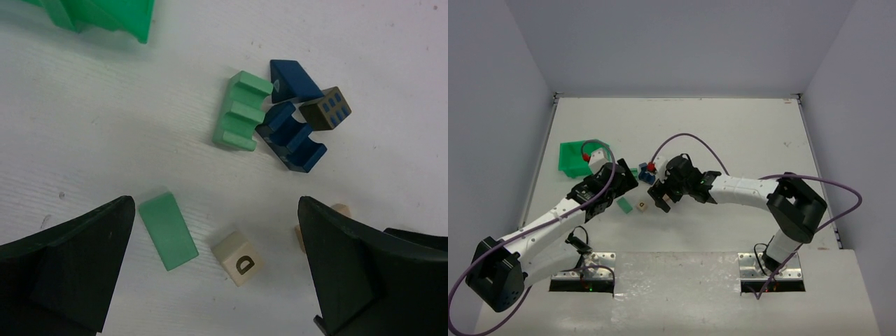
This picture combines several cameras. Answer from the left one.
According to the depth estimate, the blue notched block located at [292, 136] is 23.9 cm from the camera.
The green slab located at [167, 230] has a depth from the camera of 22.2 cm.
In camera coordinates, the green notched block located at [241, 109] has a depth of 21.9 cm.
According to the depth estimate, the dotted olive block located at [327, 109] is 24.6 cm from the camera.
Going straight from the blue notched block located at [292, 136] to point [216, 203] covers 9.0 cm.
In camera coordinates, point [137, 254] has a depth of 23.0 cm.
